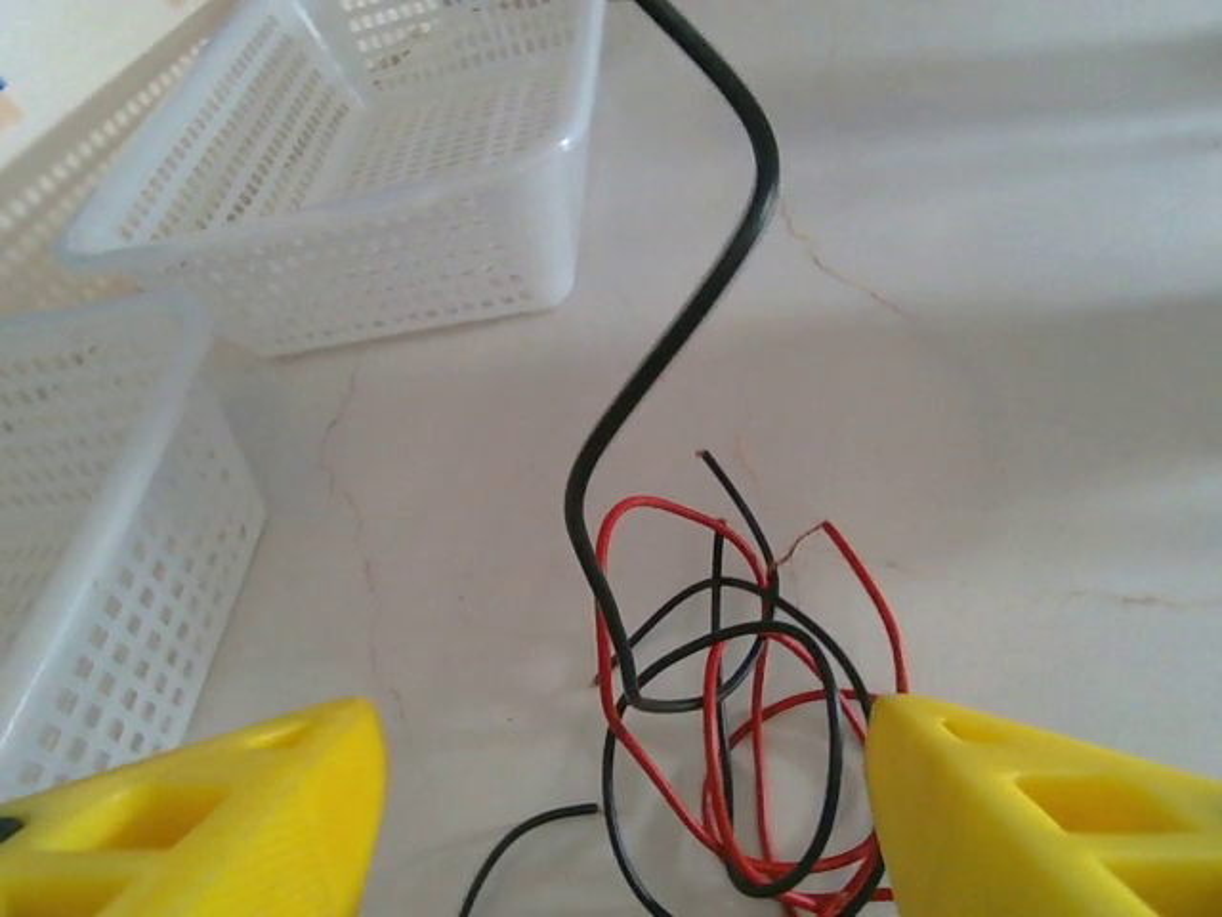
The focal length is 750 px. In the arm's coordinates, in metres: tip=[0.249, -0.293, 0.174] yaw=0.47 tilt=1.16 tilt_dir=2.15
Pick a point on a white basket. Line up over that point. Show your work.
White basket: at (128, 497)
Going straight down, the gripper lands: below the picture
Error right in the picture: about -0.168 m
Error up in the picture: about 0.106 m
Picture right, in the arm's axes = (cos(yaw), sin(yaw)) = (cos(0.47), sin(0.47)) = (0.892, 0.453)
Picture up, in the arm's axes = (-sin(yaw), cos(yaw)) = (-0.453, 0.892)
Move = error right * picture right + error up * picture up = -0.168 * (0.892, 0.453) + 0.106 * (-0.453, 0.892) = (-0.198, 0.018) m
Target = tip + move = (0.249, -0.293) + (-0.198, 0.018) = (0.051, -0.275) m
Length of the move = sqrt((-0.198)^2 + 0.018^2) = 0.199 m
Lined up before moving (within 0.02 m)? 0.199 >= 0.02, so no
